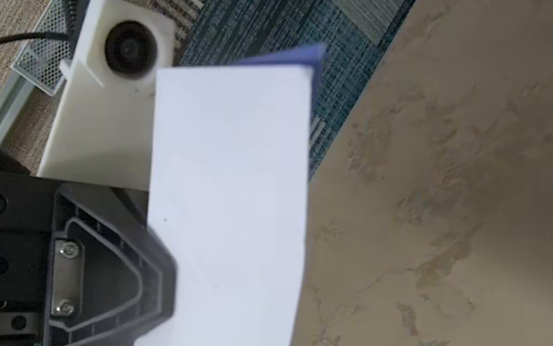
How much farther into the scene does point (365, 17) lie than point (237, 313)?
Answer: 26.9 inches
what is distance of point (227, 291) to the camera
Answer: 4.5 inches
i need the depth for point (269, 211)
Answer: 4.0 inches
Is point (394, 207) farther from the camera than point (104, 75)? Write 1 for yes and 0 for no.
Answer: 1
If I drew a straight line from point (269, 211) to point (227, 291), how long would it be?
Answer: 1.0 inches
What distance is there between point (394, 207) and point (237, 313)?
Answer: 16.7 inches
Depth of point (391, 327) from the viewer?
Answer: 16.5 inches
